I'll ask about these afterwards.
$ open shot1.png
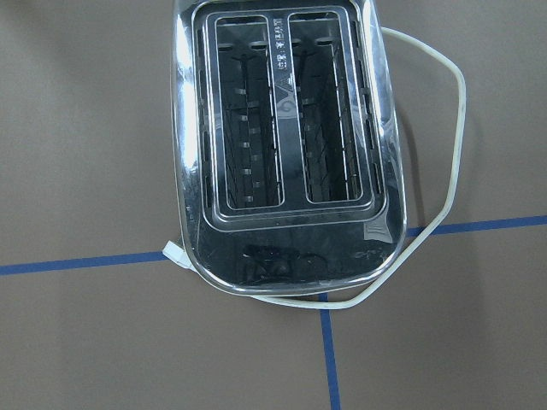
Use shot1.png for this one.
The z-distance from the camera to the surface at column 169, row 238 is 440 mm.
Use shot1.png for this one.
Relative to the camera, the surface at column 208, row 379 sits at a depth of 413 mm.
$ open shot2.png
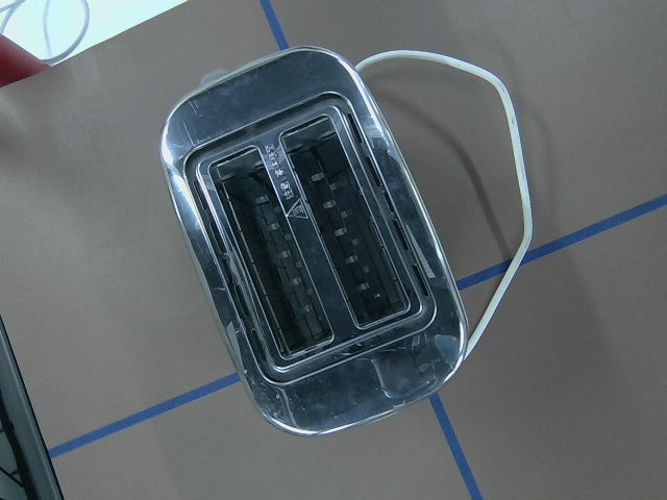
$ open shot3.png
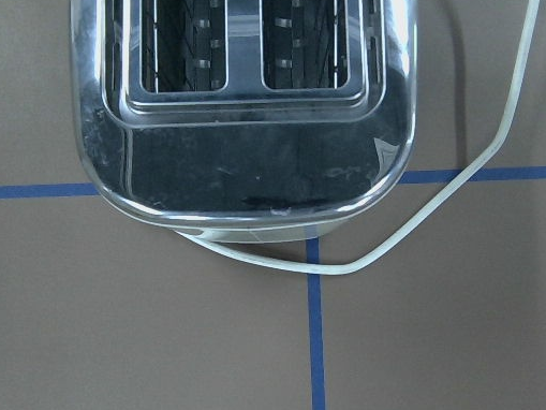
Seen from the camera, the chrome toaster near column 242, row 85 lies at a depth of 218 mm.
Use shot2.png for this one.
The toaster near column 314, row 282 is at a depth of 313 mm.
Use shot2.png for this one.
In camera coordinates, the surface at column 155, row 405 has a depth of 507 mm.
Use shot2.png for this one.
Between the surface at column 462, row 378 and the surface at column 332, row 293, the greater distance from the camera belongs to the surface at column 462, row 378.
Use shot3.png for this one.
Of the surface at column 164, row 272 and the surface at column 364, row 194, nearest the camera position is the surface at column 364, row 194.
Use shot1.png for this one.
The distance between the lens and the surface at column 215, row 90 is 279 mm.
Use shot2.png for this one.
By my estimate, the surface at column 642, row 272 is 468 mm from the camera.
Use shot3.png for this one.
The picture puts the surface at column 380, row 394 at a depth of 380 mm.
